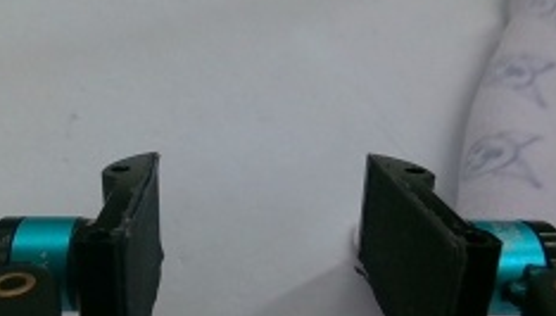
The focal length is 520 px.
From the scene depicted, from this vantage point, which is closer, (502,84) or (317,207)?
(317,207)

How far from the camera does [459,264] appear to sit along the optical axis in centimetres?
7.6

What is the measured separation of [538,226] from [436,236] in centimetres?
1.8

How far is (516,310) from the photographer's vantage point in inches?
3.24

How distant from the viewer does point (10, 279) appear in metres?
0.064

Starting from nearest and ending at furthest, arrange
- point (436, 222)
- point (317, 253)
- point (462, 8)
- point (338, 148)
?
point (436, 222), point (317, 253), point (338, 148), point (462, 8)

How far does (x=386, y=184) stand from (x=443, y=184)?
101mm

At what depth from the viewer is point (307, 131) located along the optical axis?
18.9 cm

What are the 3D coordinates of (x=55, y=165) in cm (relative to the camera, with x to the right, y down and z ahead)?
(-6.9, 0.2, 15.3)

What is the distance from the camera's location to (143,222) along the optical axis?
8.4cm

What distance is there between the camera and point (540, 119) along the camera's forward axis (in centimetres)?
20.9

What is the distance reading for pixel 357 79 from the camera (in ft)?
0.698

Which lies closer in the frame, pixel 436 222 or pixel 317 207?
pixel 436 222

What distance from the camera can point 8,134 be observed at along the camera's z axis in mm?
155

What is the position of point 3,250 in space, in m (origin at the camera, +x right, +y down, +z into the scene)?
(-0.041, 0.014, 0.072)

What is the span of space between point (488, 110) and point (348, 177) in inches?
2.55

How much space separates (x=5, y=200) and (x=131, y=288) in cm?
8.8

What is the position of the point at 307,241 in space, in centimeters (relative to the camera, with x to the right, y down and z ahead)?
(0.9, 2.6, 16.3)

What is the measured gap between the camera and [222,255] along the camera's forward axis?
152mm

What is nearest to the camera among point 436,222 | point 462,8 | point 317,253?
point 436,222

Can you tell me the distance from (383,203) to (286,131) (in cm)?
8.9

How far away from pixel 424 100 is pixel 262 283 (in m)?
0.108

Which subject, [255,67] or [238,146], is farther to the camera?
[255,67]
